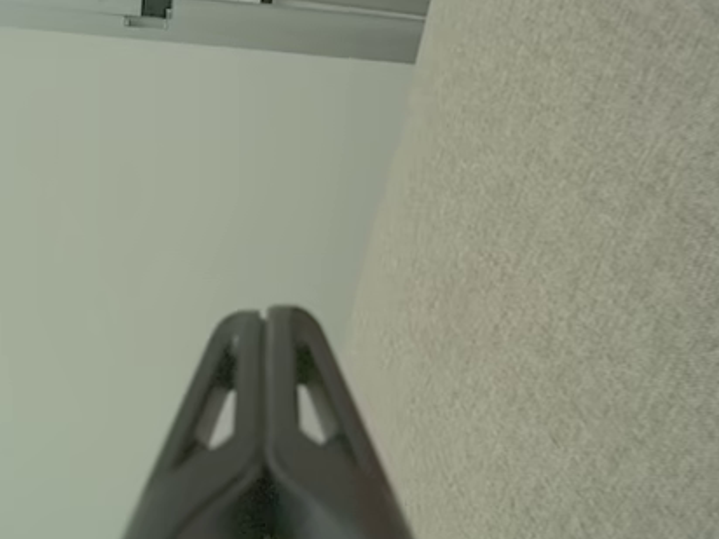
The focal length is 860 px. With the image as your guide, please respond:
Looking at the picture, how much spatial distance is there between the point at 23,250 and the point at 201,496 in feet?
2.549

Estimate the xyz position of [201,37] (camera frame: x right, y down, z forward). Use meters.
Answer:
(-0.135, -0.198, 0.723)

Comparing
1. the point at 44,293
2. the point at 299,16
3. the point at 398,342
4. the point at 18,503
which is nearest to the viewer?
the point at 398,342

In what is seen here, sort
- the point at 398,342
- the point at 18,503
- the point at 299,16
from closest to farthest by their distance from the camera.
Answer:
the point at 398,342, the point at 299,16, the point at 18,503

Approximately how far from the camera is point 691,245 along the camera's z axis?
20.9cm

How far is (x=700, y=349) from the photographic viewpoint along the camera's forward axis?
8.05 inches

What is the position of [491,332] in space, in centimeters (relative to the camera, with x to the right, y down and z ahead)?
(4.3, 2.1, 29.7)

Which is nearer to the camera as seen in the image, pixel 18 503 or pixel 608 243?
pixel 608 243

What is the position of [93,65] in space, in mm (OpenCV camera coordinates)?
(-228, -175, 714)

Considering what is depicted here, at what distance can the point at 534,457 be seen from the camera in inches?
10.43

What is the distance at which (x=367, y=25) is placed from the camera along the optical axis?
75.2 cm

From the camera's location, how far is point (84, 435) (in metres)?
0.920

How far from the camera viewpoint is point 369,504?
2.99 inches

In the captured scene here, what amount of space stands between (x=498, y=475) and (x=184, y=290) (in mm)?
607

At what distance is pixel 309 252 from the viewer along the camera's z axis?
857 mm

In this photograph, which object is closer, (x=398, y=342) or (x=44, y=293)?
(x=398, y=342)

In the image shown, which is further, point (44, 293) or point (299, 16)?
point (44, 293)

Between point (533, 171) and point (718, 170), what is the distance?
81 mm

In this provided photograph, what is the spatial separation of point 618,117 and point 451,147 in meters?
0.115

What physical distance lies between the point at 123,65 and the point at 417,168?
1.390 feet

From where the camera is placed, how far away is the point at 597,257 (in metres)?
0.242

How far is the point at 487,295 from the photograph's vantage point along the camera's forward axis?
302 mm

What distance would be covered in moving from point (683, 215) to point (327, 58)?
1.906 feet
